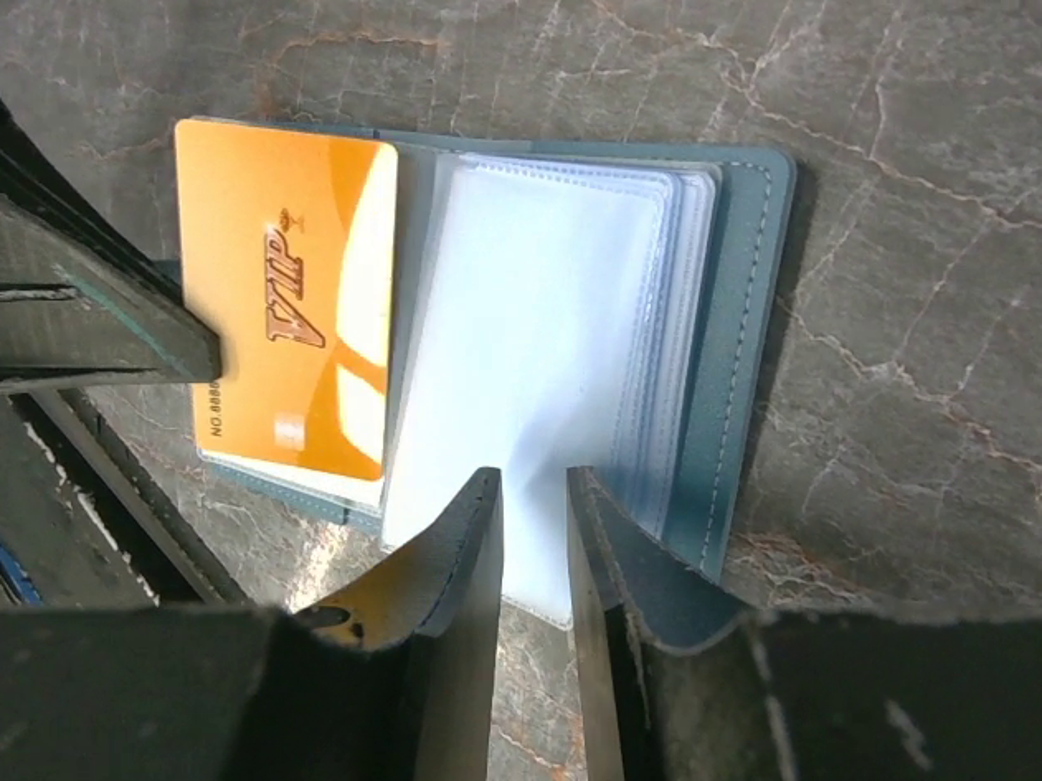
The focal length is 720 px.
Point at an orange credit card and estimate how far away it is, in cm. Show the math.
Pixel: (284, 190)
Edge pixels: (272, 462), (287, 130)
Apparent size = √((287 - 272)² + (462 - 130)²) = 332 px
Actual size ≈ 8.3 cm
Depth = focal length × actual size / apparent size = 720 × 8.3 / 332 = 18.0 cm
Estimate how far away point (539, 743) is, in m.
0.171
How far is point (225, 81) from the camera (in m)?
0.220
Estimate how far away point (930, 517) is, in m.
0.125
